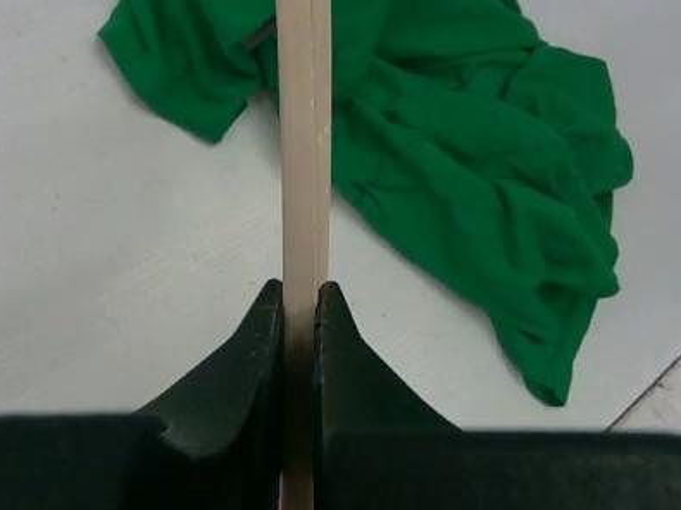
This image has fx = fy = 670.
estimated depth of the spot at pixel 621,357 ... 468 millimetres
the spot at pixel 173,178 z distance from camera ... 386 millimetres
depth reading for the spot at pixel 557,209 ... 395 millimetres
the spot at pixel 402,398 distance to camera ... 90 millimetres
